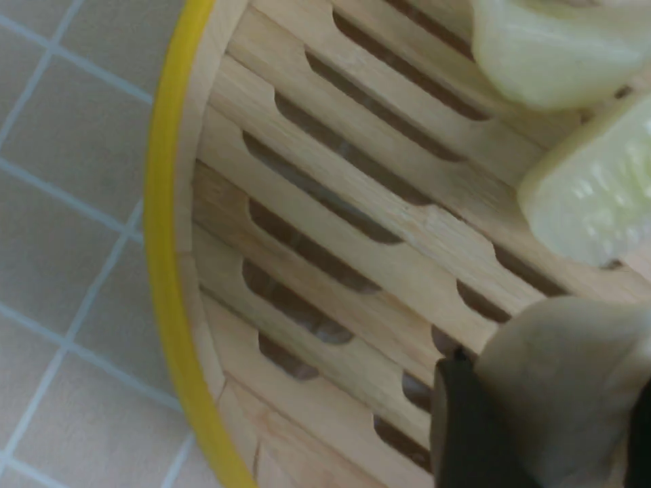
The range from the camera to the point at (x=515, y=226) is 17.7 centimetres.
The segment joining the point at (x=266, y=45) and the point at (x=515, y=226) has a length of 8.8 centimetres.
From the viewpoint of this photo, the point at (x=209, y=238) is 17.6 centimetres away.
